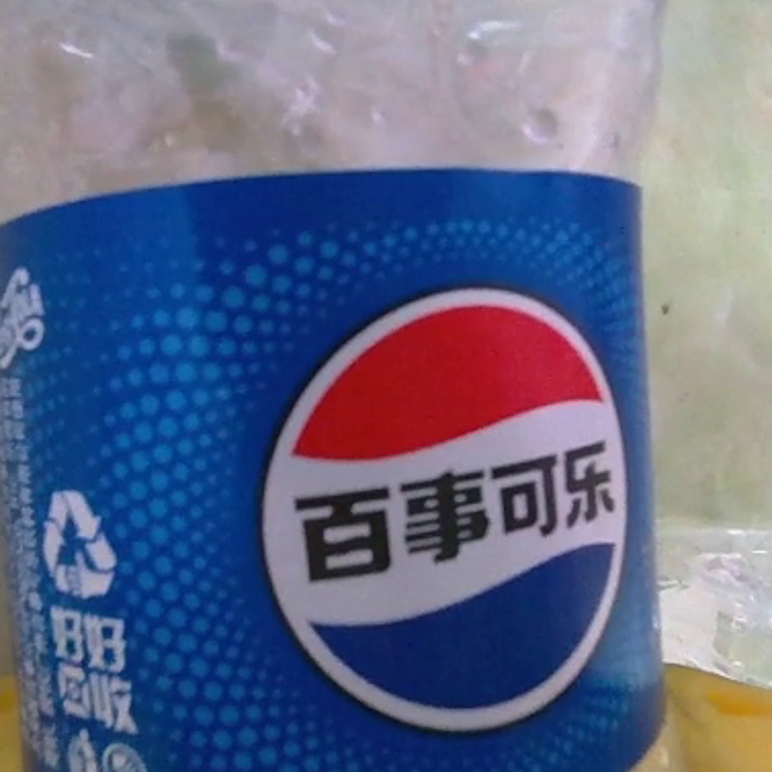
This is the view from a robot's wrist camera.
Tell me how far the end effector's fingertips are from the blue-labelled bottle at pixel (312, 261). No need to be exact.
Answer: approximately 0.06 metres
